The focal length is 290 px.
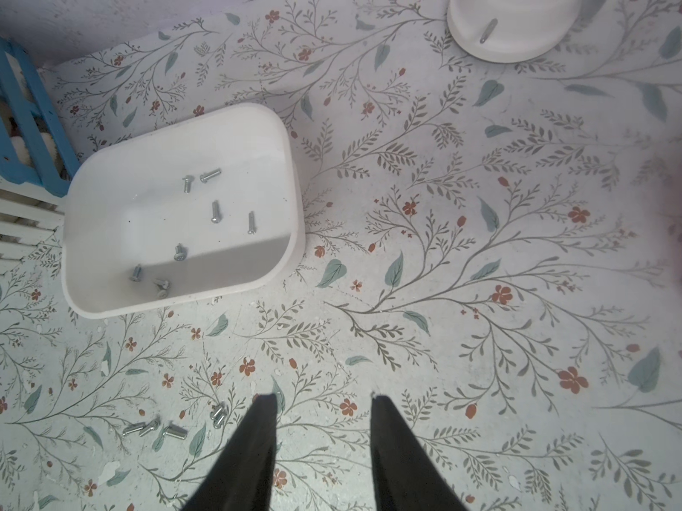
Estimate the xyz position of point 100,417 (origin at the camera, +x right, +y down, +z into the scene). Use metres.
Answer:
(-0.270, 0.170, 0.305)

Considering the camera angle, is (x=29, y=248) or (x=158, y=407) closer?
(x=158, y=407)

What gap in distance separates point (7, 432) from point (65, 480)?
107 millimetres

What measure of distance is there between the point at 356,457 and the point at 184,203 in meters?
0.308

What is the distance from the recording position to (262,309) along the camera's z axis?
29.5 cm

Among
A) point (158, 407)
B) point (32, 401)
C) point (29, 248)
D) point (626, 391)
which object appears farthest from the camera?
point (29, 248)

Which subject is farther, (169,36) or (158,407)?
(169,36)

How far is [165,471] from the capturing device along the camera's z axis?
11.18 inches

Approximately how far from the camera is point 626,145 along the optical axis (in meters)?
0.265

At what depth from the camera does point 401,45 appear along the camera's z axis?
0.317 m

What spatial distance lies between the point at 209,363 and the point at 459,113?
0.350 metres

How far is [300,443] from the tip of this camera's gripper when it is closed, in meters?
0.208

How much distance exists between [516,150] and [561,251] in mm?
94

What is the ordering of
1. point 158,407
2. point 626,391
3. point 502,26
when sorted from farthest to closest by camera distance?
point 158,407 > point 502,26 > point 626,391

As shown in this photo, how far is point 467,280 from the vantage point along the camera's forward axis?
0.877ft

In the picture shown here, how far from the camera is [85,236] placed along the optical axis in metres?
0.286

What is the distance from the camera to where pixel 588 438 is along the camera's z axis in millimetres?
235

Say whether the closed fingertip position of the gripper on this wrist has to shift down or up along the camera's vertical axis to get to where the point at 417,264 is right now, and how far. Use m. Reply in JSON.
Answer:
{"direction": "up", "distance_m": 0.042}

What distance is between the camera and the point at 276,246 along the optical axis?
299 millimetres

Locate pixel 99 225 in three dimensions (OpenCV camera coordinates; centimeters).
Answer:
(-27.3, -3.2, 30.3)

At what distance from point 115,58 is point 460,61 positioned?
47.0 centimetres

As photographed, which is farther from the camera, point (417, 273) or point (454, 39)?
point (454, 39)

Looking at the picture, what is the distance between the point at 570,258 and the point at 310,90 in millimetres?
301

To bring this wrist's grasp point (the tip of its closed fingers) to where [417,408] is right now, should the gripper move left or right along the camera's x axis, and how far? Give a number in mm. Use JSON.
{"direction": "right", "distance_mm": 72}

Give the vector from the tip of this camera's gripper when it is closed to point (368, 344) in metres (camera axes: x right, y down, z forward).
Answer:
(0.031, 0.029, 0.176)

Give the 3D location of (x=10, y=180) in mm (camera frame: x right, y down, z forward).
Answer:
(-332, -70, 262)

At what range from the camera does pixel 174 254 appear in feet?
1.048
